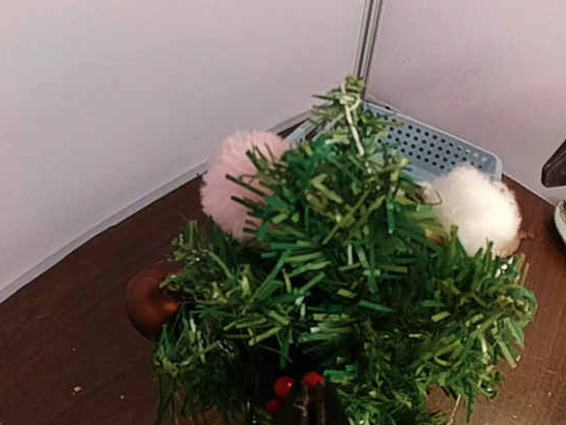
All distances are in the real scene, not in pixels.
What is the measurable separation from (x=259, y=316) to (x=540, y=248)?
544mm

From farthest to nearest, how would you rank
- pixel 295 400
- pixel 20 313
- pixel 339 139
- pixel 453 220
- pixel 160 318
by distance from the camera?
pixel 20 313
pixel 160 318
pixel 339 139
pixel 453 220
pixel 295 400

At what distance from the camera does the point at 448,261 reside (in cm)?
9.8

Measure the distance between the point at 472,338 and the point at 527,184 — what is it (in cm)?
69.7

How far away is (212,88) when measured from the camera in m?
0.508

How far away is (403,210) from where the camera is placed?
9.9cm

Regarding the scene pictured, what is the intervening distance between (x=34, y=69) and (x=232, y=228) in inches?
13.64

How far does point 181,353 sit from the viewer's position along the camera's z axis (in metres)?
0.122

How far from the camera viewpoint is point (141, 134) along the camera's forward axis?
456 mm

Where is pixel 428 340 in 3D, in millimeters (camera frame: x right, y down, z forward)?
(44, 40, 95)

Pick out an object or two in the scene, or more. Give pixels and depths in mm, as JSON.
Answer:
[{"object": "brown bauble", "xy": [148, 303], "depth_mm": 178}]

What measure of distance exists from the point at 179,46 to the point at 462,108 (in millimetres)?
567

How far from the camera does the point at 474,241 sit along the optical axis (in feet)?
0.323

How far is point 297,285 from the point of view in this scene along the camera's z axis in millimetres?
120

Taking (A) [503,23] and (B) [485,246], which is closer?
(B) [485,246]

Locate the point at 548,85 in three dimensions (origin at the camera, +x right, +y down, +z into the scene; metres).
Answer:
(0.489, -0.242, 0.483)

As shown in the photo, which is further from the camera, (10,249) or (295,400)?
(10,249)

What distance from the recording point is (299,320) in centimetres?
11.8
